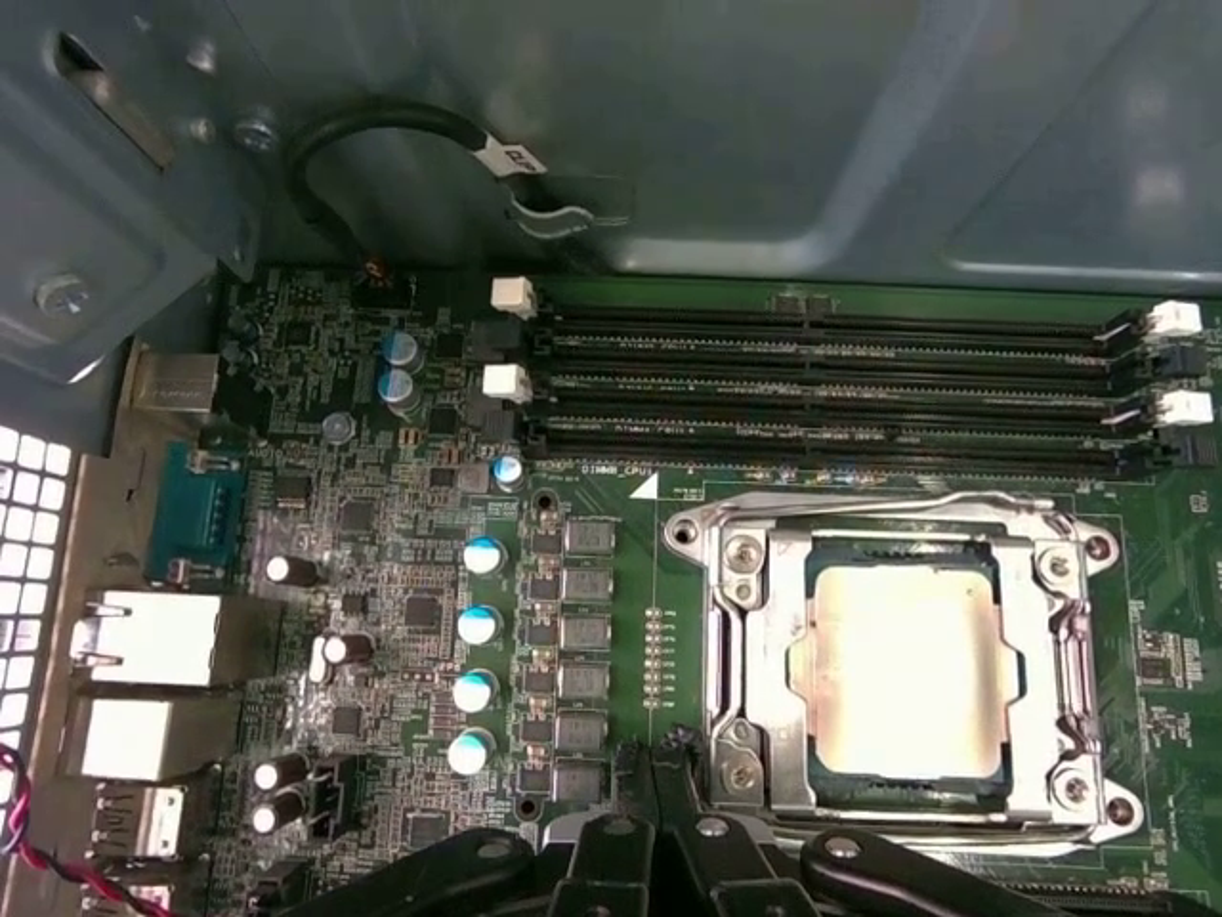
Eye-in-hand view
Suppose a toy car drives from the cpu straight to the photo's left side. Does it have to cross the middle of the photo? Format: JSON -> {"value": "yes"}
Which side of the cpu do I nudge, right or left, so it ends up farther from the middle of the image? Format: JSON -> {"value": "left"}
